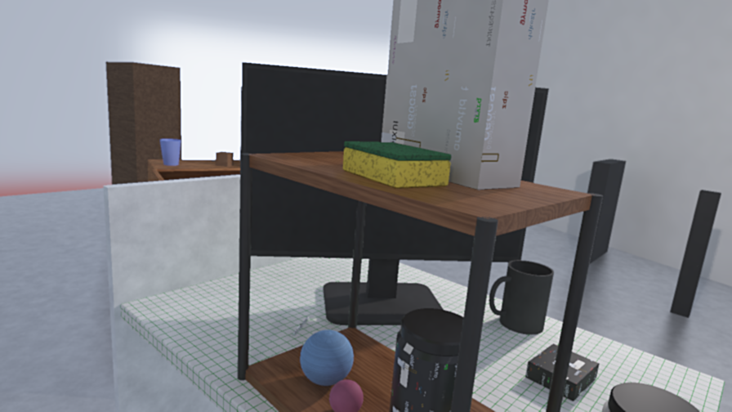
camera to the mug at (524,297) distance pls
0.784 meters
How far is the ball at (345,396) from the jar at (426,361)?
0.128 meters
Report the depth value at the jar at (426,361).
0.445 meters
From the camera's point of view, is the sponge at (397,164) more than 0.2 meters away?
yes
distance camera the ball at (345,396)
0.519 meters
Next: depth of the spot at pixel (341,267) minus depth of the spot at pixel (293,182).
0.253 meters
